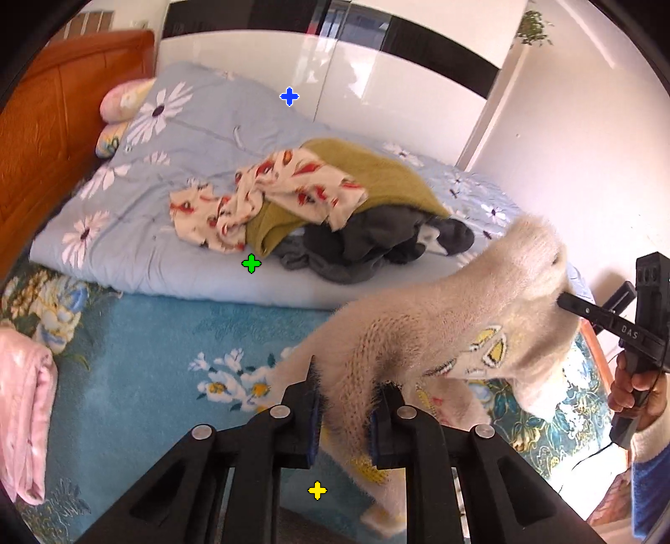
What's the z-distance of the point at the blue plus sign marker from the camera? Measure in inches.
45.2 inches
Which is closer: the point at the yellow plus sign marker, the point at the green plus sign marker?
The point at the yellow plus sign marker
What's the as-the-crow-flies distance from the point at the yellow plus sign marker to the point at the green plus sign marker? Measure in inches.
14.5 inches
